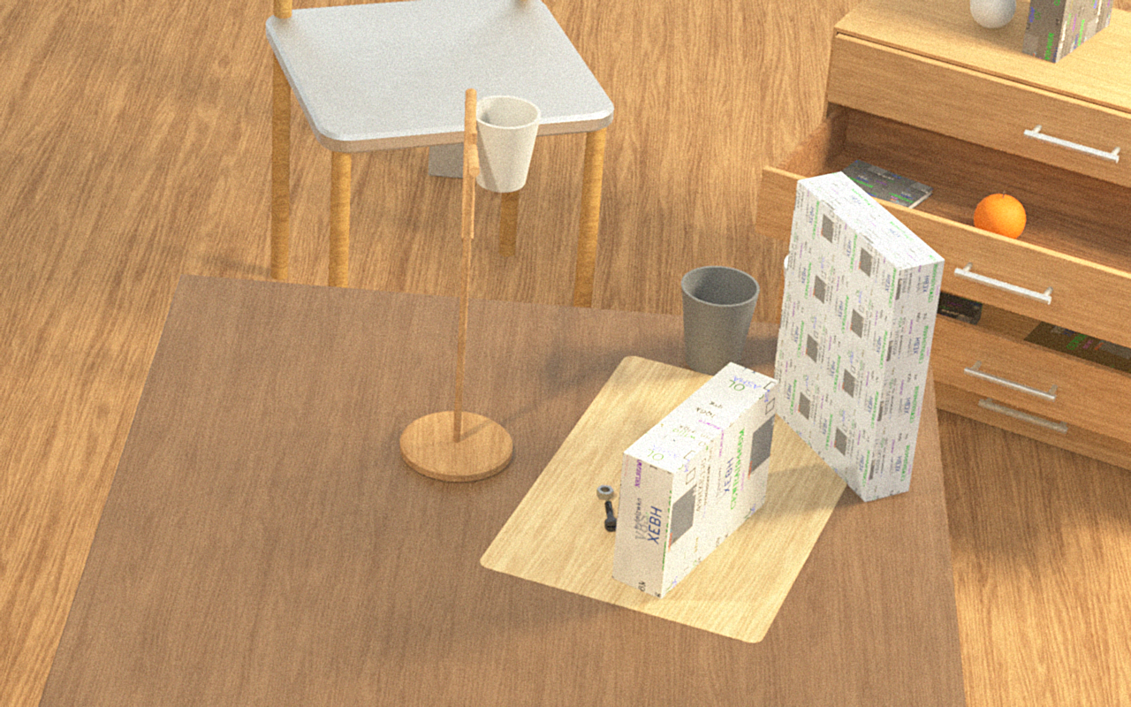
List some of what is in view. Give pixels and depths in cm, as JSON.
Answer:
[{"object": "nut", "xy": [604, 492], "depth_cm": 303.9}, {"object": "cup", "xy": [717, 315], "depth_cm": 320.9}]

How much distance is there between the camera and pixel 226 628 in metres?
2.816

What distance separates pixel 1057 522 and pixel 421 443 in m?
1.377

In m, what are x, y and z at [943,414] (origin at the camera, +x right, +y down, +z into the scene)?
(0.575, 0.092, 4.373)

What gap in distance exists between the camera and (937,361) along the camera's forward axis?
420.7cm

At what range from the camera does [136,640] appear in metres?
2.791

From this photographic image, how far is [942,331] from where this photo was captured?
418.1cm

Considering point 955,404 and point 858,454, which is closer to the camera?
point 858,454

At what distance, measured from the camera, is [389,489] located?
303.4cm

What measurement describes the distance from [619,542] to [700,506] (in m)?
0.089

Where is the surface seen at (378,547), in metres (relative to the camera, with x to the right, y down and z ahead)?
(-0.192, 0.199, 2.945)

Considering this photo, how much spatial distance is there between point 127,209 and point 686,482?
6.884ft

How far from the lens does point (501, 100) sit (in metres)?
3.112

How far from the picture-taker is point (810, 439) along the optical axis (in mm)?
3148

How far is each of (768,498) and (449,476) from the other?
13.43 inches

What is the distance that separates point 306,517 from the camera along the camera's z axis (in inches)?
117.38

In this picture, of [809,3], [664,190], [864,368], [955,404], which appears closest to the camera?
[864,368]

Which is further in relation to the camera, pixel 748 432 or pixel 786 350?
pixel 786 350
